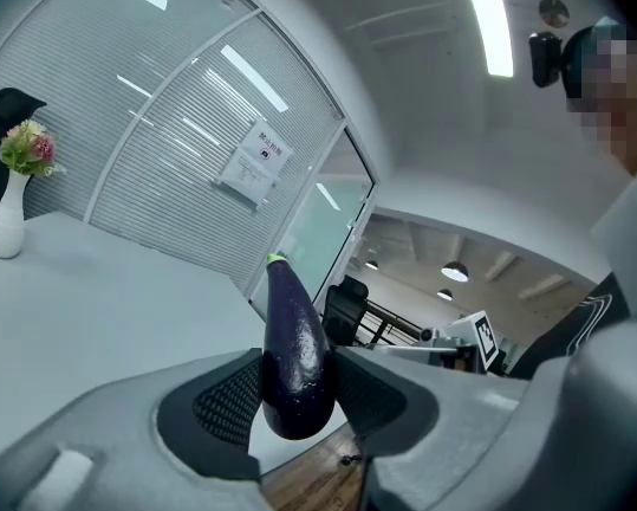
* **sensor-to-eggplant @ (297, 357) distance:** 0.3 feet
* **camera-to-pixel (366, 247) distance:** 22.0 feet
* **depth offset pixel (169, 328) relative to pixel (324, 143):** -3.6 feet
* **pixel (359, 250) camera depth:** 22.2 feet
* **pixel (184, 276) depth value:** 2.3 feet
